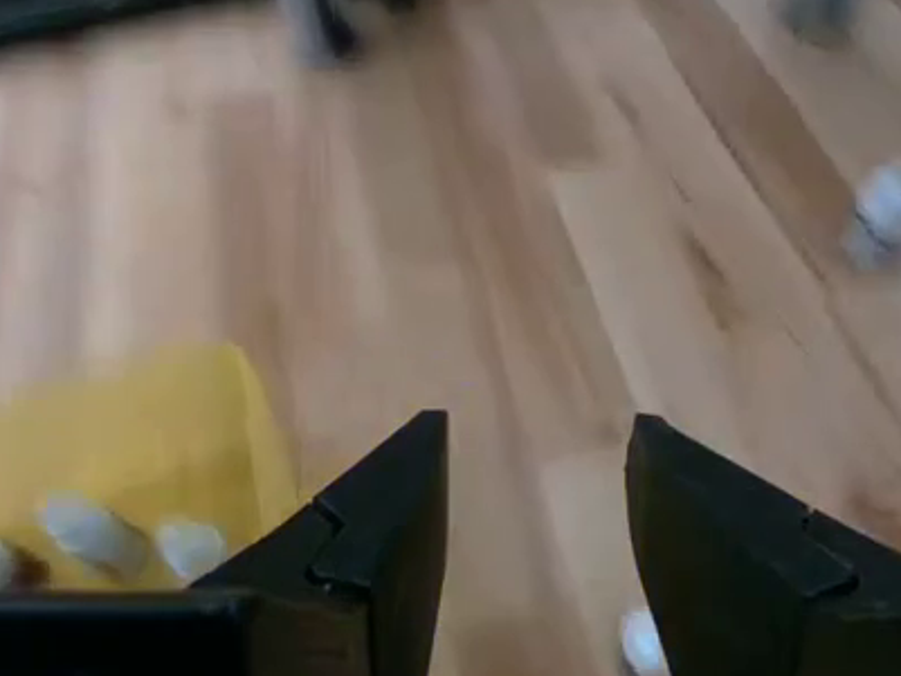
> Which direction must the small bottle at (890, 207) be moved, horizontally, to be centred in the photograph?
left
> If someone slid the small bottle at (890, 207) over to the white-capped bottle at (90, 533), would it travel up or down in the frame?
down
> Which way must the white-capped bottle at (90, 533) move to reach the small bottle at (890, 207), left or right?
right
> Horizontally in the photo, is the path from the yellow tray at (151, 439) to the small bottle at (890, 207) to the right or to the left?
right
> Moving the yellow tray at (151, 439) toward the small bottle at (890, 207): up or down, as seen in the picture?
up
